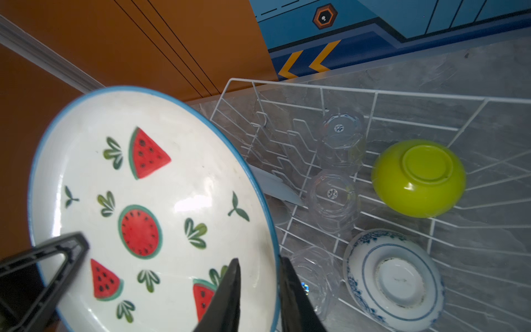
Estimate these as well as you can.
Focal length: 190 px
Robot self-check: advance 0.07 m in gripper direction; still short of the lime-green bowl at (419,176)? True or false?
True
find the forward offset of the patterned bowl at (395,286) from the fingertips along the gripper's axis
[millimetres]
69 mm
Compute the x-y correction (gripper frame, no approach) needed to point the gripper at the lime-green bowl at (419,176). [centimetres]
Right by 21.0 cm, down by 3.8 cm
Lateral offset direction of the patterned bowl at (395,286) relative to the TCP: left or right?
Right
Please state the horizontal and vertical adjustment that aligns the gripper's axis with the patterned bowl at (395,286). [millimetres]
Right by 161 mm, down by 132 mm
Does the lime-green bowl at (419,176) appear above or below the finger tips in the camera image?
Above
